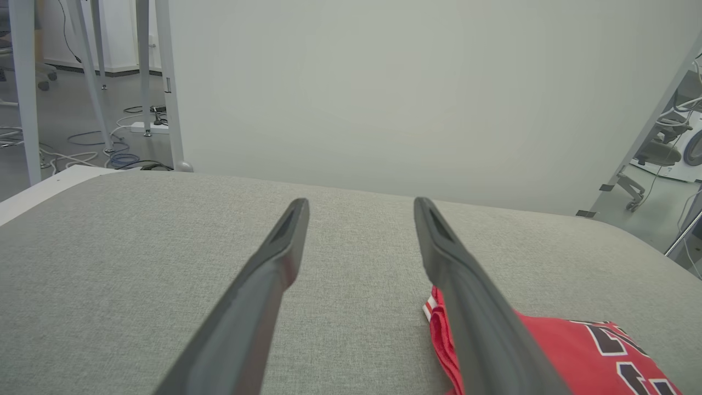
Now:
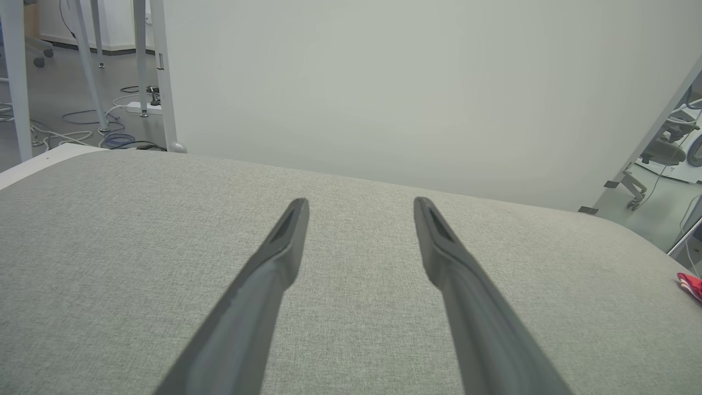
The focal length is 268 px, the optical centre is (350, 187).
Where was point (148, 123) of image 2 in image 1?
[152, 142]
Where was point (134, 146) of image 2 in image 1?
[139, 165]
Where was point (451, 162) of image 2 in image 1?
[449, 172]
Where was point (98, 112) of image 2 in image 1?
[104, 133]
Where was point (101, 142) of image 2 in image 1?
[106, 163]
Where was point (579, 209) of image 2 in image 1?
[576, 213]
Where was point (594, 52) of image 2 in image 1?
[580, 63]
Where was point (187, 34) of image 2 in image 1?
[194, 59]
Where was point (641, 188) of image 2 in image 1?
[640, 190]
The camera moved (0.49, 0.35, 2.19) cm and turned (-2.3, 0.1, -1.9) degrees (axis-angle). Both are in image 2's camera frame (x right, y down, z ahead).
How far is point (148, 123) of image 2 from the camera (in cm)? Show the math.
Same point in image 1: (152, 142)
Lens distortion: small
Without the rotation = (152, 142) rotated by (2.3, -0.1, 1.9) degrees = (151, 124)
Disparity in x = 151 - 148 = 3 px, too small to triangulate
Depth ≈ 132.6 cm
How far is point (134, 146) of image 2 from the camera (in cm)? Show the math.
Same point in image 1: (139, 165)
Lens distortion: small
Without the rotation = (139, 165) rotated by (2.3, -0.1, 1.9) degrees = (138, 147)
Disparity in x = 138 - 134 = 4 px, too small to triangulate
Depth ≈ 110.2 cm
